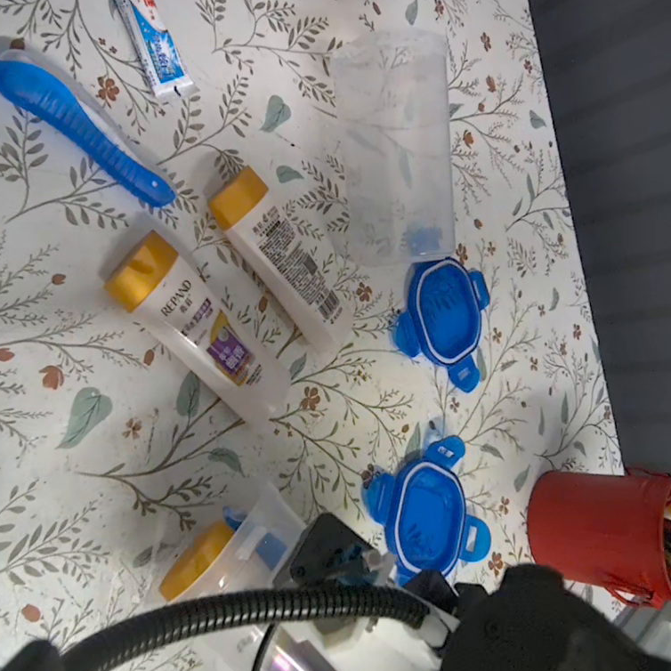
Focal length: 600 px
Measured end to end, the cream bottle at (157, 284) is approximately 11.9 cm.
The toothpaste tube at (157, 50) sits 34.2 cm from the camera.
Straight-line distance, the round blue clip lid at (441, 320) to the cream bottle at (157, 284): 26.1 cm.
From the image, the width of the cream bottle at (157, 284) is estimated at 3.5 cm.
The range from the camera to the cream bottle at (157, 284) is 31.1 cm.
